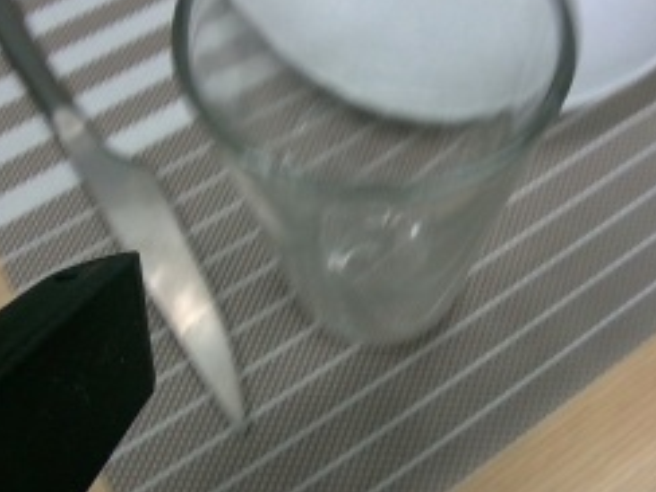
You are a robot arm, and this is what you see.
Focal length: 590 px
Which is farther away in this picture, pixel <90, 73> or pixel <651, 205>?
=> Pixel <90, 73>
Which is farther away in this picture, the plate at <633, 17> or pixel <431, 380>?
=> The plate at <633, 17>
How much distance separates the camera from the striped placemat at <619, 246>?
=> 186 mm
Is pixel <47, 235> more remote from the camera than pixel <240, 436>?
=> Yes
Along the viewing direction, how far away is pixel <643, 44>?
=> 196 mm
